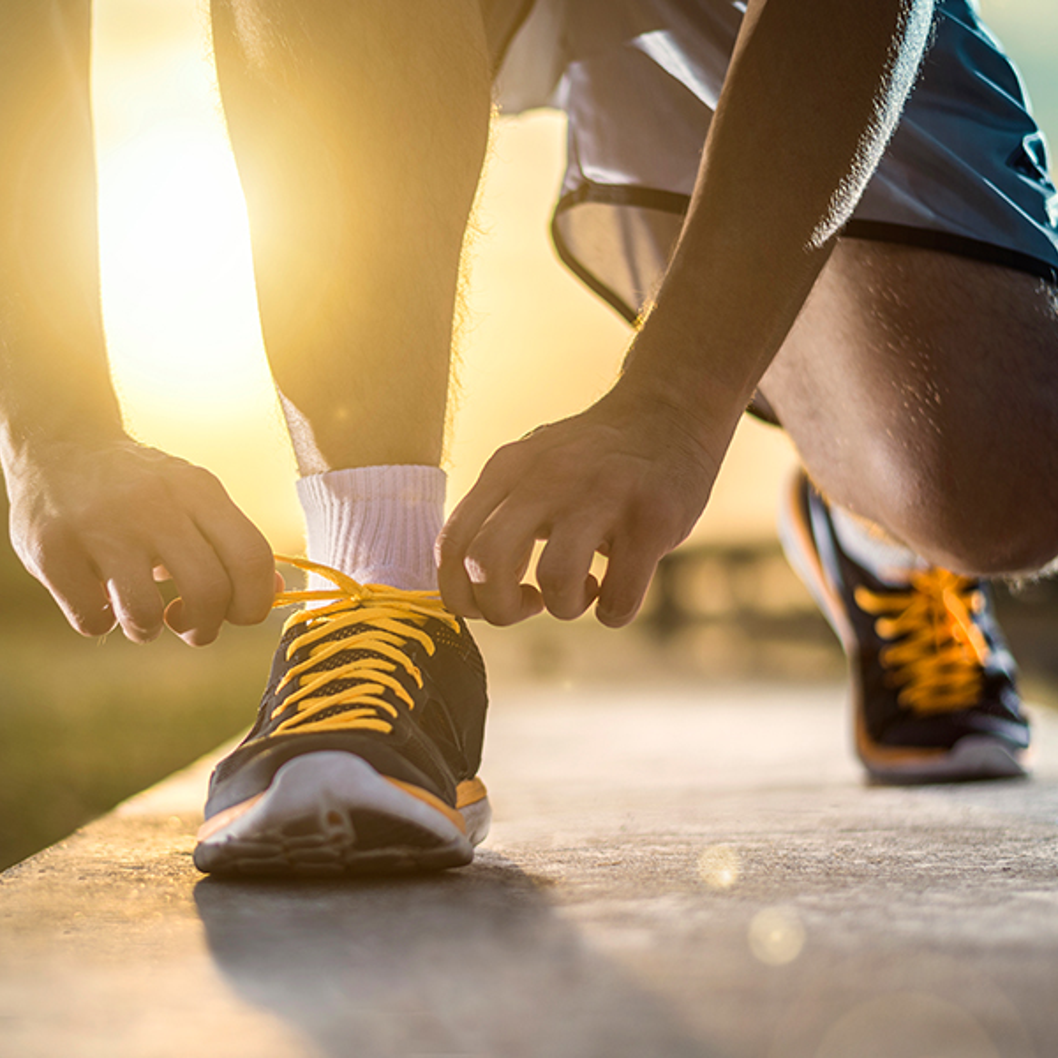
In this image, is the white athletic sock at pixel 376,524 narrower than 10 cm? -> Yes
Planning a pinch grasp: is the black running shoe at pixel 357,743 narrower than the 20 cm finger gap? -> Yes
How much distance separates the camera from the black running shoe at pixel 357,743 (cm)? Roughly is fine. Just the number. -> 62
